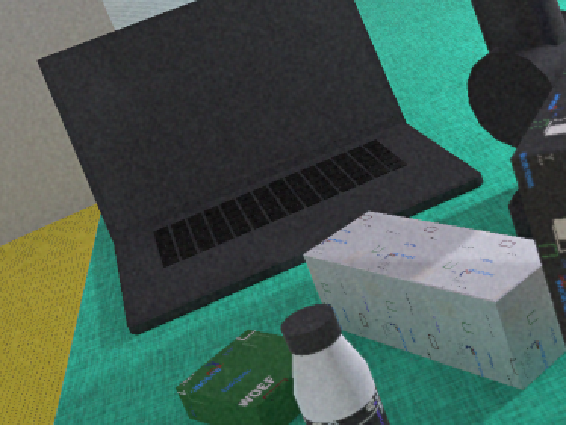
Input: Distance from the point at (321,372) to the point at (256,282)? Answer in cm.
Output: 39.2
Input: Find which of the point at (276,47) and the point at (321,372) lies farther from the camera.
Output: point at (276,47)
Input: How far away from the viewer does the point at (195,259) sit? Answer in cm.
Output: 101.3
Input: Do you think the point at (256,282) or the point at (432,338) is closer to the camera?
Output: point at (432,338)
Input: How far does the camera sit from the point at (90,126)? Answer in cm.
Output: 114.7
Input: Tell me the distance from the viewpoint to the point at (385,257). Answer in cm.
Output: 73.5
